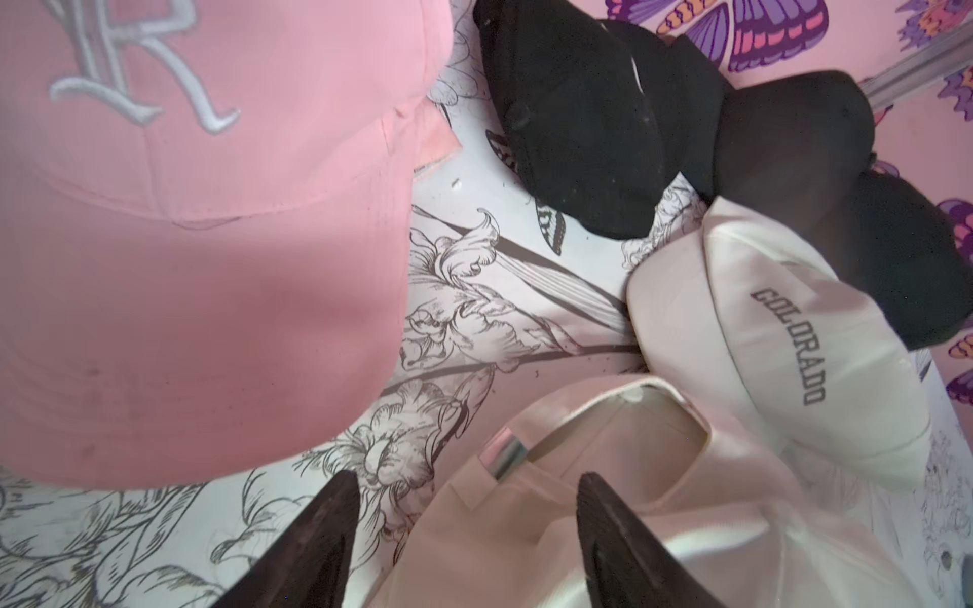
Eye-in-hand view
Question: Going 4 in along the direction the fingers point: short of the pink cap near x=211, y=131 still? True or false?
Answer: False.

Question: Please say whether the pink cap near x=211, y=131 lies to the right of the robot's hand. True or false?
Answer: False.

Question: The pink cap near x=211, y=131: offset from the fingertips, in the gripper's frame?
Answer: Left by 2.9 in / up by 3.3 in / forward by 1.7 in.

